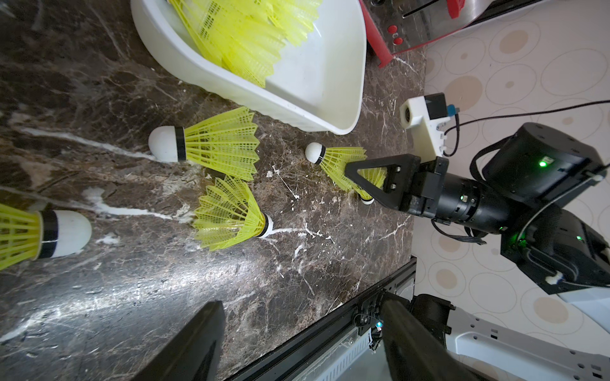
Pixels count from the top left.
the held shuttlecock at column 332, row 157 distance along gripper axis: 0.212m.
the held shuttlecock at column 332, row 157 left or right of hand: Right.
